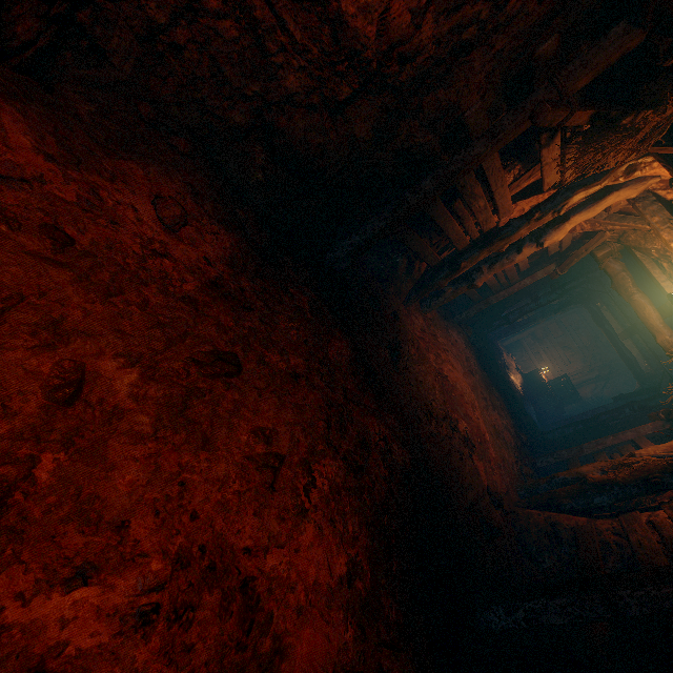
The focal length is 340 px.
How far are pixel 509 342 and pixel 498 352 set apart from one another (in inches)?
244

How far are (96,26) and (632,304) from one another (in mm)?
10258

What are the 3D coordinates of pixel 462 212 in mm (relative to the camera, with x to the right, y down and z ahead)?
(1858, -1827, 4977)

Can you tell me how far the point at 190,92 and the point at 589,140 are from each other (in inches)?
174

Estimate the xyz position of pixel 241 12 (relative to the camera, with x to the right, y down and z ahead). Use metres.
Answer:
(-0.69, -2.36, 2.45)

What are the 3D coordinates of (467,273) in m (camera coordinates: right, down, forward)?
(2.78, -1.33, 7.14)

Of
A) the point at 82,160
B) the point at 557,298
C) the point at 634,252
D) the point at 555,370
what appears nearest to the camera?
the point at 82,160

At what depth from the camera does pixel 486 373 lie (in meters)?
9.91

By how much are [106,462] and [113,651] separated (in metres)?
0.66

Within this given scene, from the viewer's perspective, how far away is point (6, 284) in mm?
1458

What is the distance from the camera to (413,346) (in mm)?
5293

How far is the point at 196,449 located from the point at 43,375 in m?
0.74

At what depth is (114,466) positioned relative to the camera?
1.48 m

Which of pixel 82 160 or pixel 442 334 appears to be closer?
pixel 82 160

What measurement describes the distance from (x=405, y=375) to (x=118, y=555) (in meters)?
3.93

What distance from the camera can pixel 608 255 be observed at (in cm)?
795

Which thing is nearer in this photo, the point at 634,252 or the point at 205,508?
the point at 205,508

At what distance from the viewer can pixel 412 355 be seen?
5.14 m

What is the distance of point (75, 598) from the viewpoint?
3.86 ft

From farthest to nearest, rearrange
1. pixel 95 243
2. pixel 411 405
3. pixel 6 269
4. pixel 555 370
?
pixel 555 370 > pixel 411 405 > pixel 95 243 > pixel 6 269

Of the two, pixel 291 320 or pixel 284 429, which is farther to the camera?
pixel 291 320

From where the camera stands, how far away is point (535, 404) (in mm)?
15742

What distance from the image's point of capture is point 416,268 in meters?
6.10
